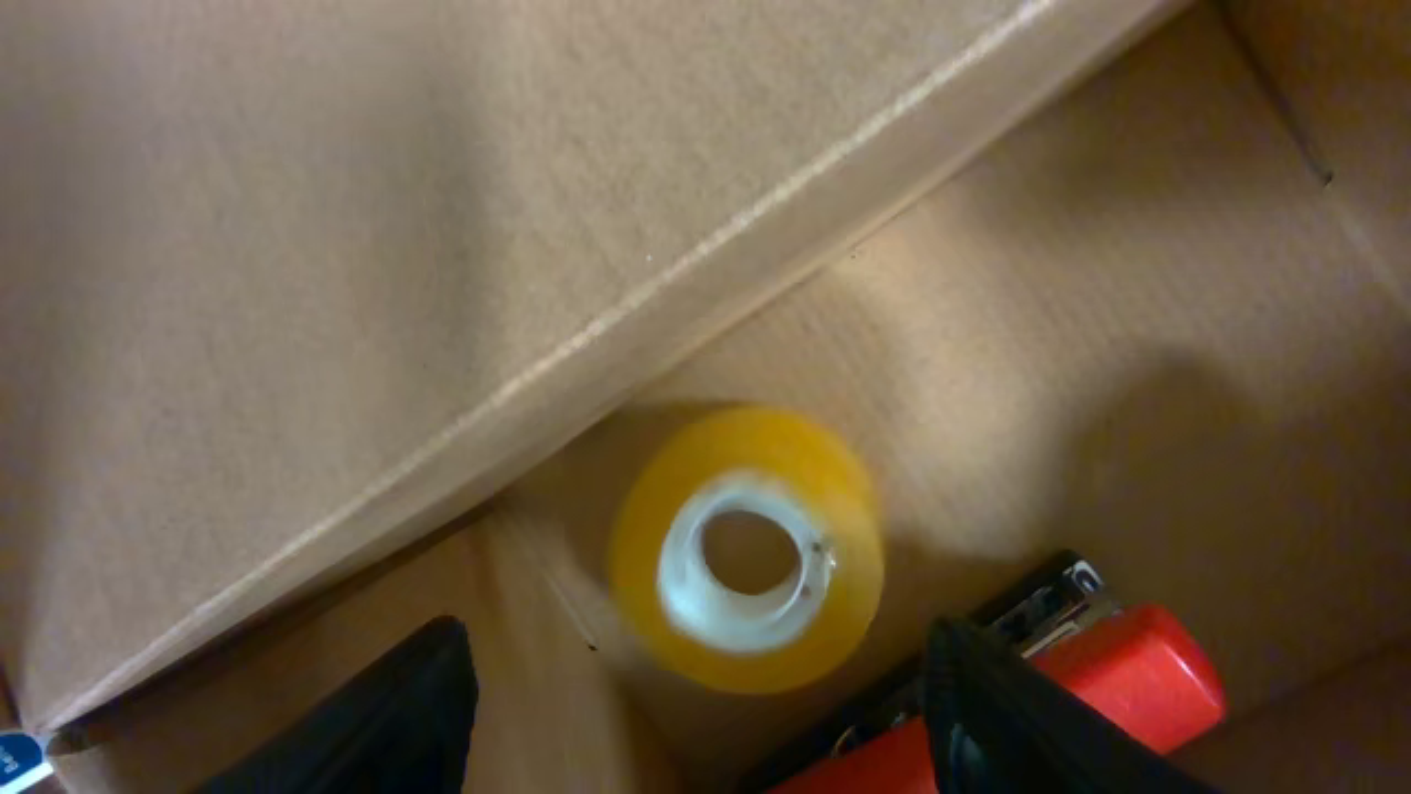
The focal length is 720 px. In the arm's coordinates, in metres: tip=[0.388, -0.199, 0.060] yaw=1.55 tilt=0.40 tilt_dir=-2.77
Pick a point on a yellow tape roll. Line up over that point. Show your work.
Yellow tape roll: at (752, 462)
Going straight down, the gripper lands at: (749, 521)
Offset right in the picture ~ 0.001 m
Offset up in the picture ~ 0.014 m
Picture right, in the arm's axes = (cos(yaw), sin(yaw)) = (cos(1.55), sin(1.55)) = (0.021, 1.000)
Picture up, in the arm's axes = (-sin(yaw), cos(yaw)) = (-1.000, 0.021)
Move = offset right * picture right + offset up * picture up = 0.001 * (0.021, 1.000) + 0.014 * (-1.000, 0.021) = (-0.014, 0.001) m
Goal = tip + move = (0.388, -0.199) + (-0.014, 0.001) = (0.374, -0.198) m
Distance to move = sqrt((-0.014)**2 + 0.001**2) = 0.014 m
Lined up to begin with (within 0.02 m)? 0.014 < 0.02, so yes
